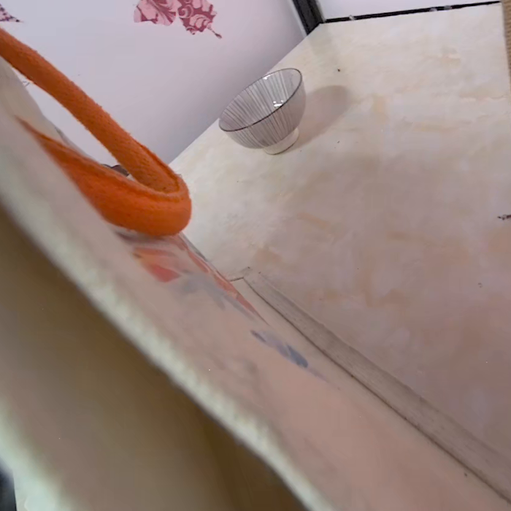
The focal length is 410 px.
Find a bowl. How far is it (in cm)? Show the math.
Position in the image: (267, 124)
Edge pixels: (241, 145), (302, 79)
Span in pixels = sqrt((302 - 241)**2 + (145 - 79)**2) = 90 px
Actual span ~ 11.1 cm
Distance from the camera = focal length * actual span / span in pixels = 410 * 11.1 / 90 = 50.6 cm
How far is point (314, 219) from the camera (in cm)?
40.7
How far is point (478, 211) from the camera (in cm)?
32.2
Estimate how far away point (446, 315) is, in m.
0.279
